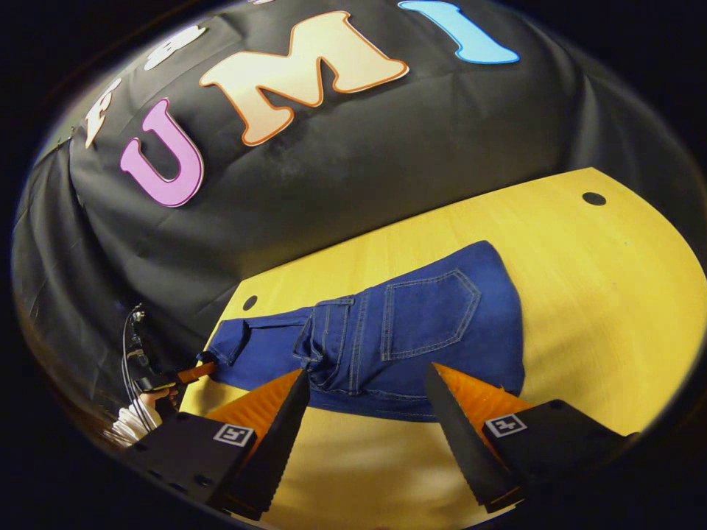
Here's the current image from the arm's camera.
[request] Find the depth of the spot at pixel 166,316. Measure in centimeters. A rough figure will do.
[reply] 67 centimeters
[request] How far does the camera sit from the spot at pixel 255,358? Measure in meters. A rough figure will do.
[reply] 0.39 meters
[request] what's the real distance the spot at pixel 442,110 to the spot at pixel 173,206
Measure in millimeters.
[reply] 715 millimeters
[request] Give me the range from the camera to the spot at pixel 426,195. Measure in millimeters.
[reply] 496 millimeters
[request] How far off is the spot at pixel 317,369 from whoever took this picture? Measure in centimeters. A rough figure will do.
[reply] 26 centimeters
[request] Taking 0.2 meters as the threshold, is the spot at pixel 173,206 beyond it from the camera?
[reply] Yes
